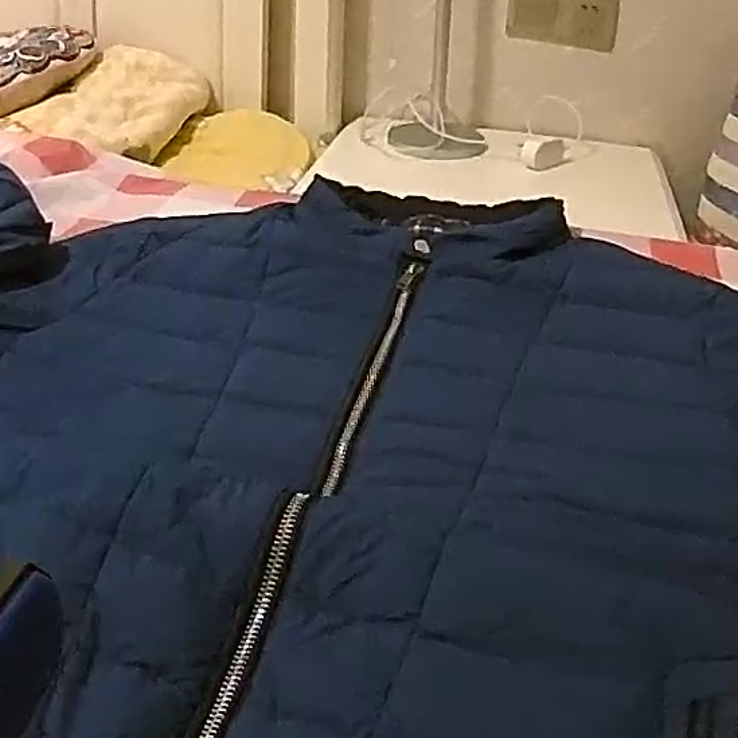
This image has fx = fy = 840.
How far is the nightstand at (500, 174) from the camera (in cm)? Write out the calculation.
Real span ≈ 52.1 cm
Endpoints: (322, 153), (673, 196)
Span in pixels = √((673 − 322)² + (196 − 153)²) = 354 px
Depth = focal length × real span / span in pixels = 840 × 52.1 / 354 = 123.6 cm
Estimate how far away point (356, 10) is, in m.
1.283
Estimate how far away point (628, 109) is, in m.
1.305
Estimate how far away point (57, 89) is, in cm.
114.3
